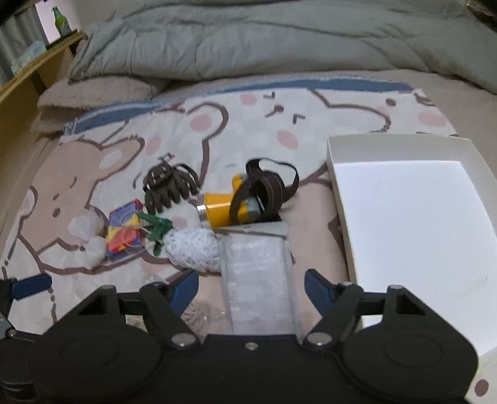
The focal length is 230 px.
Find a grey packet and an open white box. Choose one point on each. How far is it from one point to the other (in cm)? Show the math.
Grey packet: at (261, 273), depth ~ 20.5 cm
Open white box: at (419, 224), depth ~ 23.7 cm
Gap across the image ~ 20.6 cm
Depth gap = 23.7 - 20.5 = 3.2 cm
Total distance = sqrt(gap across the image**2 + depth gap**2) = sqrt(20.6**2 + 3.2**2) = 20.8 cm
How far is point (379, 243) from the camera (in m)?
0.237
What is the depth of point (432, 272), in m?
0.201
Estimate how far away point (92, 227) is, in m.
0.274
